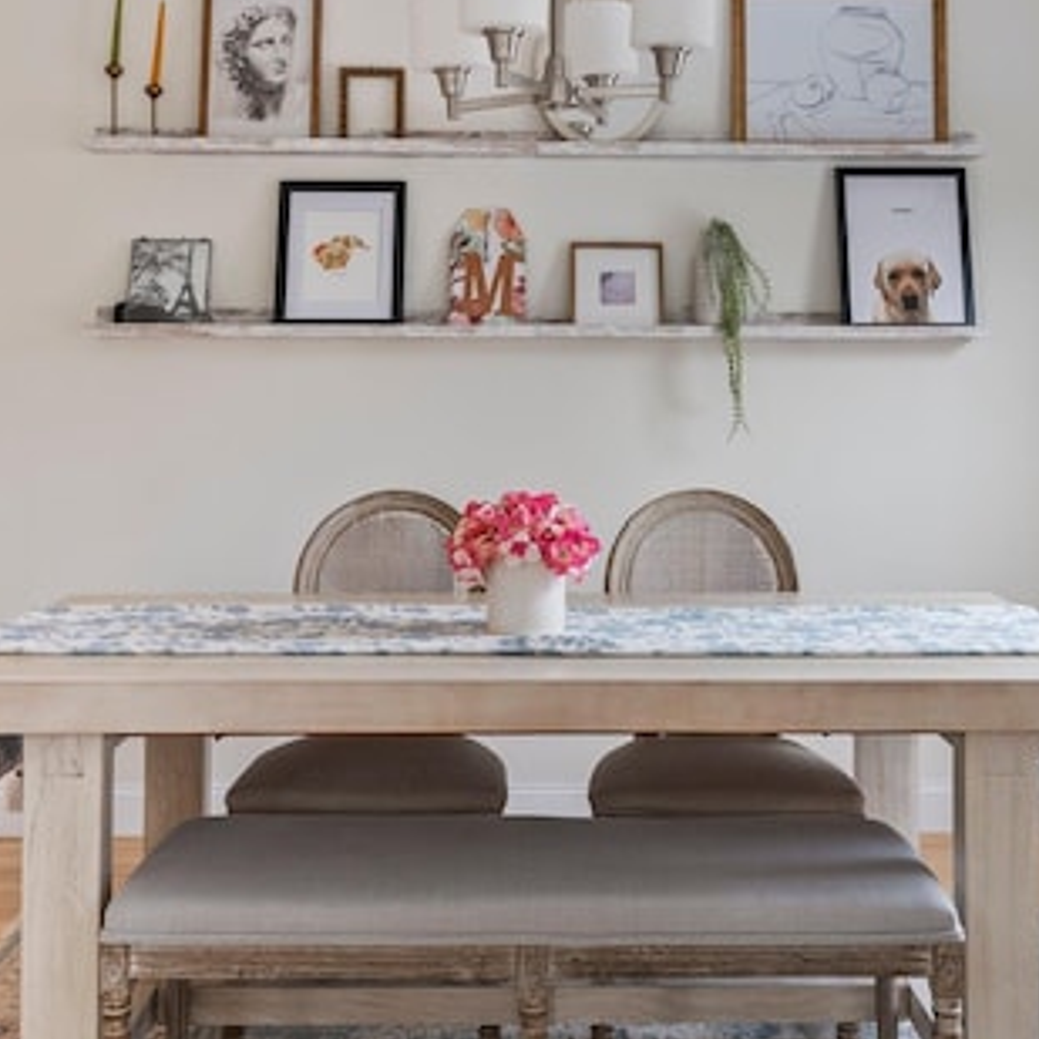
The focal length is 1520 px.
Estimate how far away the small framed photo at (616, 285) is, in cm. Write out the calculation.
Edge pixels: (570, 285), (663, 285)
Real span ≈ 25.8 cm
Apparent span = 663 - 570 = 93 px
Distance = focal length × real span / apparent span = 1520 × 25.8 / 93 = 421.7 cm
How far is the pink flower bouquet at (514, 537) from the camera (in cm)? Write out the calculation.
Edge pixels: (447, 548), (600, 540)
Real span ≈ 27.1 cm
Apparent span = √((600 - 447)² + (548 - 540)²) = 153 px
Distance = focal length × real span / apparent span = 1520 × 27.1 / 153 = 269.2 cm
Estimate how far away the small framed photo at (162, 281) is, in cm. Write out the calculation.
Edge pixels: (113, 309), (211, 308)
Real span ≈ 27.1 cm
Apparent span = √((211 - 113)² + (309 - 308)²) = 98 px
Distance = focal length × real span / apparent span = 1520 × 27.1 / 98 = 420.3 cm
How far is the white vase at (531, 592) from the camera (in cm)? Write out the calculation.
Edge pixels: (485, 597), (567, 597)
Real span ≈ 14.4 cm
Apparent span = 567 - 485 = 82 px
Distance = focal length × real span / apparent span = 1520 × 14.4 / 82 = 266.9 cm
